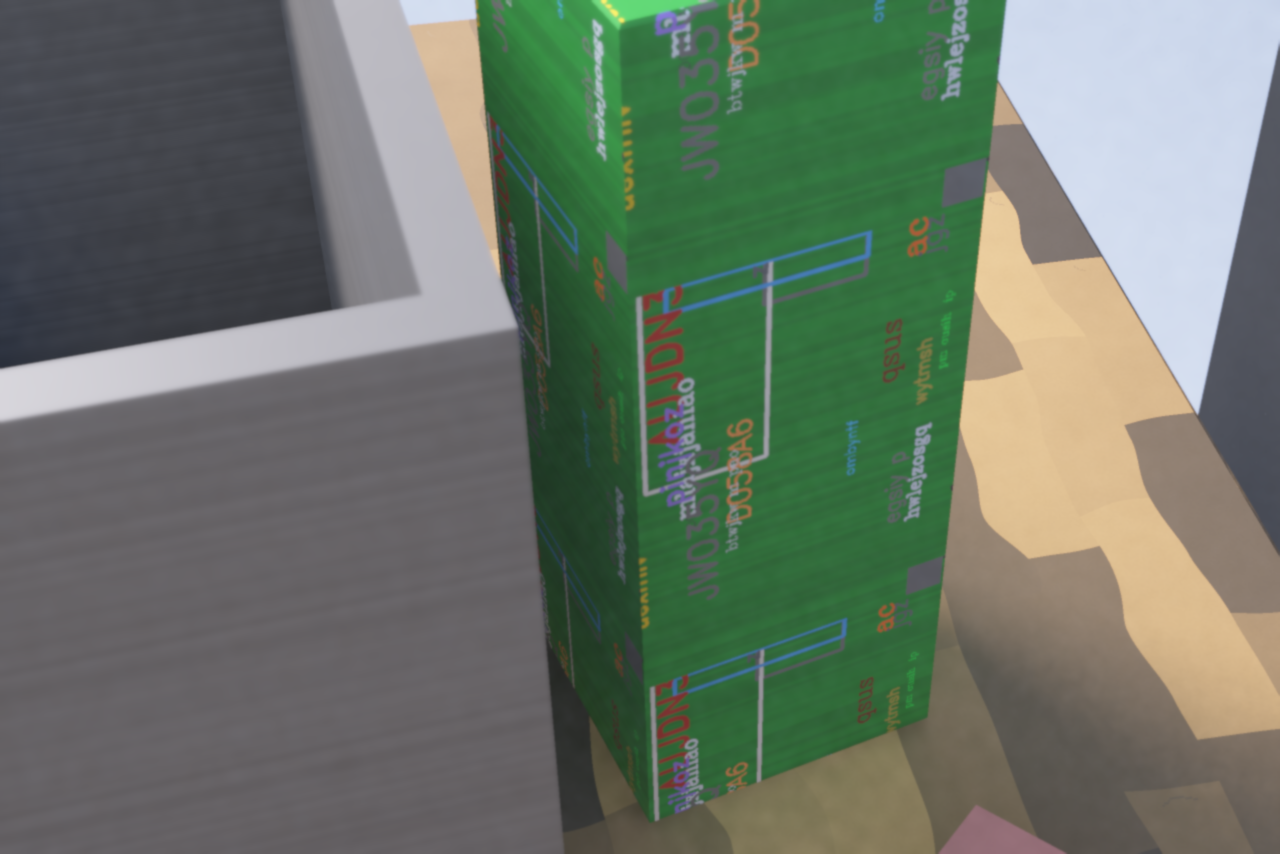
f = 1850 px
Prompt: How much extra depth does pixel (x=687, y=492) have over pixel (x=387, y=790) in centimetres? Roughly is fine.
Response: Around 11 centimetres deeper.

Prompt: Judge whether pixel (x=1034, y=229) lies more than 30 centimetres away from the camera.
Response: yes

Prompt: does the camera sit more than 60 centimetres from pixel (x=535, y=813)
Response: no

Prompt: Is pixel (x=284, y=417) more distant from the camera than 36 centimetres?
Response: no

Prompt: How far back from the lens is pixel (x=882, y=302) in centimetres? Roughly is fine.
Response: Maybe 36 centimetres.

